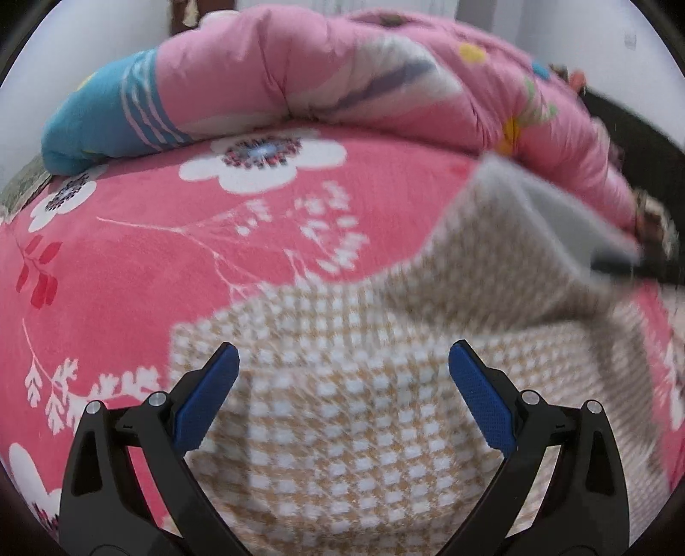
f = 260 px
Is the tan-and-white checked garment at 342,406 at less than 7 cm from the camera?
no
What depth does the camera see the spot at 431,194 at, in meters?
roughly 0.320 m
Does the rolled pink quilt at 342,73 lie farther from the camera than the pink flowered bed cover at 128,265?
yes
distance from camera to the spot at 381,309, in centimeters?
roughly 16.7 cm
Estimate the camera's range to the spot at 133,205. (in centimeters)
roughly 26.1 cm
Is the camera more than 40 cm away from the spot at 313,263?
no
